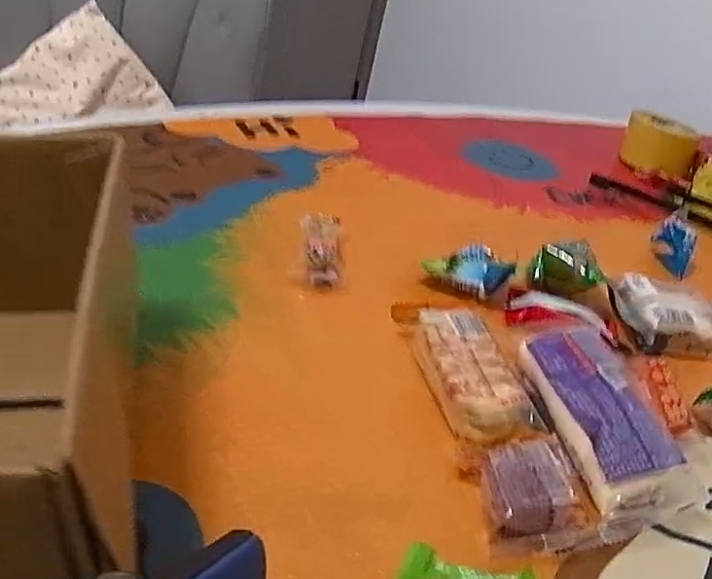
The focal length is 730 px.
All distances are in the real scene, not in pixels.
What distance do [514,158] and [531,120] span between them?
14.0 cm

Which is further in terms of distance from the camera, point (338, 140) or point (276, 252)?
point (338, 140)

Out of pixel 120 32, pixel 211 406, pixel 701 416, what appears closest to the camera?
pixel 211 406

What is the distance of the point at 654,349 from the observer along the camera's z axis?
0.416 meters

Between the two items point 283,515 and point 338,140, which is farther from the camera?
point 338,140

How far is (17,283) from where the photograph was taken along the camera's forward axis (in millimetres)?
343

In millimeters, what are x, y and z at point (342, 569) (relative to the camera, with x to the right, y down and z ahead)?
(-7, 106, 264)

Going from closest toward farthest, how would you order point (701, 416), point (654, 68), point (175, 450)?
point (175, 450) < point (701, 416) < point (654, 68)

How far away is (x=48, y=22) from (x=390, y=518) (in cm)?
101.9

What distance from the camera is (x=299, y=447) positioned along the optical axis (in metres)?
0.315

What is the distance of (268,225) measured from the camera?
479 millimetres

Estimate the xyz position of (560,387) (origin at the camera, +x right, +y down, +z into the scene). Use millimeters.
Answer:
(99, 47, 340)

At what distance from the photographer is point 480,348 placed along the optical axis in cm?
35.8

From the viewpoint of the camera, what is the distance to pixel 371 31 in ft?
7.190

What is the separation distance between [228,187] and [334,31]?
5.870ft

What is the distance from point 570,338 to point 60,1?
998mm

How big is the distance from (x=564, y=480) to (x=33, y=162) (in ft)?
0.913

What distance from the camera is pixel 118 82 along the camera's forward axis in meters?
1.043

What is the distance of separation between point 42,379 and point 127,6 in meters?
0.940

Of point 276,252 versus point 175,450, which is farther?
point 276,252

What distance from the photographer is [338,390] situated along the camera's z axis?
35.1 centimetres

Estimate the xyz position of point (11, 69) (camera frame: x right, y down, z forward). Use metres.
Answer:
(-0.520, -0.329, 0.955)

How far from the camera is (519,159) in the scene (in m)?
0.660
